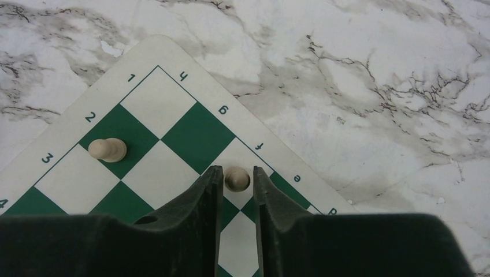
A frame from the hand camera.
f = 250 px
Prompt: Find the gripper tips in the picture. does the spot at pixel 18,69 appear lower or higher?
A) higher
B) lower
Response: A

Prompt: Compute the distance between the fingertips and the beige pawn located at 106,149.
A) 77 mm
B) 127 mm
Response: A

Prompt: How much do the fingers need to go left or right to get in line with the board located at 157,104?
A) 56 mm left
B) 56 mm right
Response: A

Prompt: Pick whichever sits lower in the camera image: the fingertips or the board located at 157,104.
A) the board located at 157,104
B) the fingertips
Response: B

